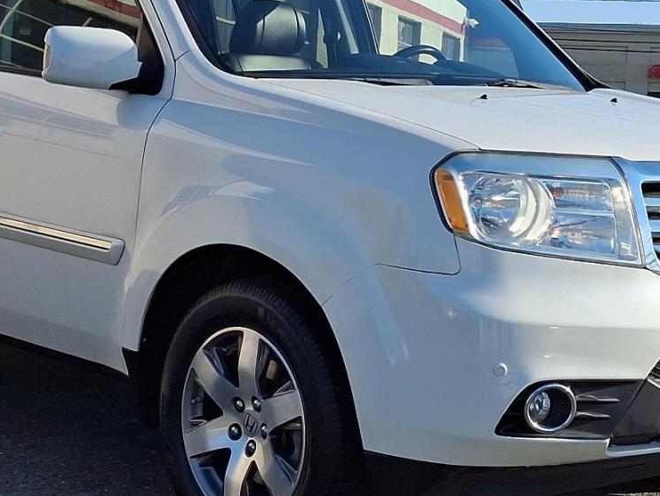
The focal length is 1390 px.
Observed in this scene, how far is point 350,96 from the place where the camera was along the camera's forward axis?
3.92 metres

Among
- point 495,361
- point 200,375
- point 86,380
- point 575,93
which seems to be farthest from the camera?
point 86,380

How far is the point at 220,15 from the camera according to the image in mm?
4369

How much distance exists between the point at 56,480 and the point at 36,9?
159 cm

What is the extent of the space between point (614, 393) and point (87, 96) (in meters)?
1.92

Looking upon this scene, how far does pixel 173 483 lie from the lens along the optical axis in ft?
13.3

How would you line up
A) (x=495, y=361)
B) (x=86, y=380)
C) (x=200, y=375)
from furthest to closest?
(x=86, y=380)
(x=200, y=375)
(x=495, y=361)

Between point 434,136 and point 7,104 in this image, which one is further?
point 7,104

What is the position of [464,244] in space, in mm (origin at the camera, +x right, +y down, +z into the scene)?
(327, -9, 3368)

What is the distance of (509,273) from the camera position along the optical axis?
132 inches

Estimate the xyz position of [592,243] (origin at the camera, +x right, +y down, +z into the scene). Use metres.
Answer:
(0.65, -0.01, 3.45)

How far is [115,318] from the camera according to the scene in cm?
421

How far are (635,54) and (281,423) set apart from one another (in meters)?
63.2

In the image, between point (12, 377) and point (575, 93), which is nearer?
point (575, 93)

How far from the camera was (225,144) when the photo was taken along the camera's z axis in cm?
391

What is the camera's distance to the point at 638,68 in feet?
212

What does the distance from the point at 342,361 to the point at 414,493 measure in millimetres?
384

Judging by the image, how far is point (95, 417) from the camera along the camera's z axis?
5441 mm

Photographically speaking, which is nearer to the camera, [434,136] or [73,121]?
[434,136]

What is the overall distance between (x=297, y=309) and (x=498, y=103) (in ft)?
3.02

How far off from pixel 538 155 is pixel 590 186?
150 mm

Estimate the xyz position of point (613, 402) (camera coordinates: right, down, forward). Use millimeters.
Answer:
(693, 376, 3404)

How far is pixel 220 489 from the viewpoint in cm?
394
